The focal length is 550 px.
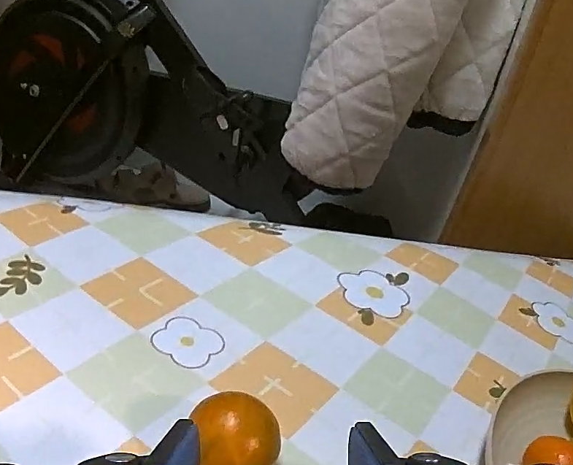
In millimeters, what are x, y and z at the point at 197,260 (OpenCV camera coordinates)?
(-63, 19, 385)

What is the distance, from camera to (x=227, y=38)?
1.27 metres

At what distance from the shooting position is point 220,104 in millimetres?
854

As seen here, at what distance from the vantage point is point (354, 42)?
2.437 feet

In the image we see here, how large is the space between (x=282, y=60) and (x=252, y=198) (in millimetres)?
384

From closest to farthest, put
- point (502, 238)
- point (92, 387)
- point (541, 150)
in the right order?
point (92, 387), point (541, 150), point (502, 238)

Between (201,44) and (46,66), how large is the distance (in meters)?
0.39

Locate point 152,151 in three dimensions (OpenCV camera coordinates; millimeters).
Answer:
(-299, -186, 1199)

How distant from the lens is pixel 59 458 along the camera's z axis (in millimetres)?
223

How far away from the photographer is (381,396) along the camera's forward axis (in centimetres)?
31.3

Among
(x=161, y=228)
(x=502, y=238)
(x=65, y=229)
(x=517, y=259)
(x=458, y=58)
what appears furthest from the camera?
(x=458, y=58)

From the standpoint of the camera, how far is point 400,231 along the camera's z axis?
52.66 inches

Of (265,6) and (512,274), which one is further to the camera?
(265,6)

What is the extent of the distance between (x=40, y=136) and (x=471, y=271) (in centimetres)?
104.4

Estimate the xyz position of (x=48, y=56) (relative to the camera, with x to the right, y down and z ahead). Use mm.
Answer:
(-511, -398, 1073)

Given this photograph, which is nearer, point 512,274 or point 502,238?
point 512,274

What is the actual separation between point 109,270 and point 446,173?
3.179 feet

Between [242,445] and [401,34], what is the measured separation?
63.9 centimetres

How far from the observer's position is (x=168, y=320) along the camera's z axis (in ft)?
1.06

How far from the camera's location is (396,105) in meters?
0.77

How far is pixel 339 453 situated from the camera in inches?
10.58

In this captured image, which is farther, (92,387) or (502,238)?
(502,238)

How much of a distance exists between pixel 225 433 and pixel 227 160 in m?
0.92
